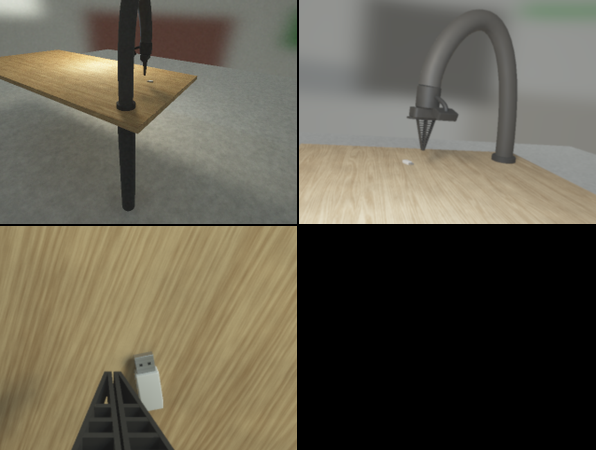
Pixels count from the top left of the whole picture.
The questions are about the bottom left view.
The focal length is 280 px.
is point (274, 379) more distant from the lens than the USB stick near (148, 381)
Write 1 for yes and 0 for no.
1
is point (58, 307) more distant from the lens than point (199, 395)
Write 1 for yes and 0 for no.
0
What depth does the camera see point (138, 268) at, in metres? Reply in plain English.
About 0.160 m from the camera.
Estimate depth: point (108, 243). [metres] Reply in plain English.
Estimated at 0.150 m.
Find the distance between point (108, 243) and the USB stick near (148, 381). [metres] Reply in plain English.
Roughly 0.089 m in a straight line.
